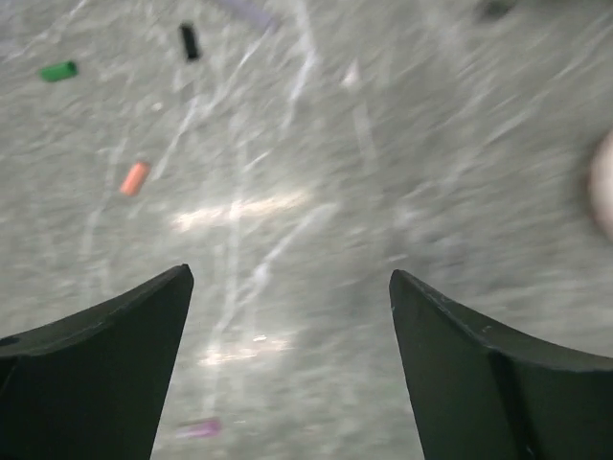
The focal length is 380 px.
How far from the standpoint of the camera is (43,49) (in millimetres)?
351

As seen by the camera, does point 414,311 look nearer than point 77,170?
Yes

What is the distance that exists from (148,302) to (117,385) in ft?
0.08

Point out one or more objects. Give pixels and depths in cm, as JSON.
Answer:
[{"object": "table", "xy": [431, 144], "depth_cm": 32.1}]

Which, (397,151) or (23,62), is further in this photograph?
(23,62)

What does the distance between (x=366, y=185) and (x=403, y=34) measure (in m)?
0.13

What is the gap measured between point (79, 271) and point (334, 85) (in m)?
0.29

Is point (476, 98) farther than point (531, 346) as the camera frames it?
Yes

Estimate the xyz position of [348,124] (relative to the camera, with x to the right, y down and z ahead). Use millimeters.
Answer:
(38, -95, 327)

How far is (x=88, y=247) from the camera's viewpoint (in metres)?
0.35

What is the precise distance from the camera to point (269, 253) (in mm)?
336

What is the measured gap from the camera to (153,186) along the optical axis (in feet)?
1.13

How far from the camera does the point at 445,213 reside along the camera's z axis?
0.32 m

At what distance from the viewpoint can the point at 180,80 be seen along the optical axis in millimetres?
340

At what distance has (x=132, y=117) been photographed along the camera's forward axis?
345 millimetres

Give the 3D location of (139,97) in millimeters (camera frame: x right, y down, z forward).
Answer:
(-153, -125, 344)

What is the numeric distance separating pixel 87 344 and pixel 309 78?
0.30m

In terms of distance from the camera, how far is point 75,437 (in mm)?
77
